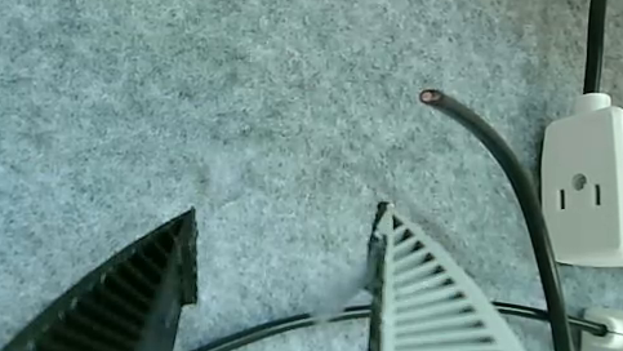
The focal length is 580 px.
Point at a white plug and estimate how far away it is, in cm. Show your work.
Location: (595, 147)
Endpoints: (592, 93), (592, 265)
Apparent size = 265 - 93 = 172 px
Real size ~ 5.6 cm
Depth = focal length * real size / apparent size = 580 * 5.6 / 172 = 18.9 cm
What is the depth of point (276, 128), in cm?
16.7
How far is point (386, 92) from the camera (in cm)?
18.4
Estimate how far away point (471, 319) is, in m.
0.101
